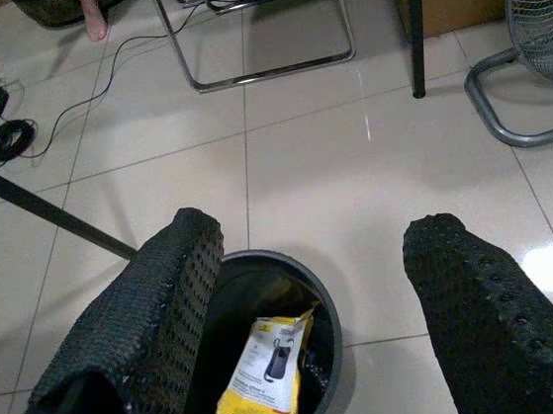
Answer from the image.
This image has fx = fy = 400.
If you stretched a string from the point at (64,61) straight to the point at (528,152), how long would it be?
about 149.8 cm
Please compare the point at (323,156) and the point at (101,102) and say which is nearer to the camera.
the point at (323,156)
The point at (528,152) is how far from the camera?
about 71.0 cm
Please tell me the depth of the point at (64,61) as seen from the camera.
about 145.7 cm
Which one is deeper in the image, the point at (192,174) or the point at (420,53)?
the point at (192,174)
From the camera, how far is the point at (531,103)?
about 75.3 cm
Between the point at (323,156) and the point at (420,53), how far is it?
about 28.0 cm
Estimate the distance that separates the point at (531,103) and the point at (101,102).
about 116.4 cm
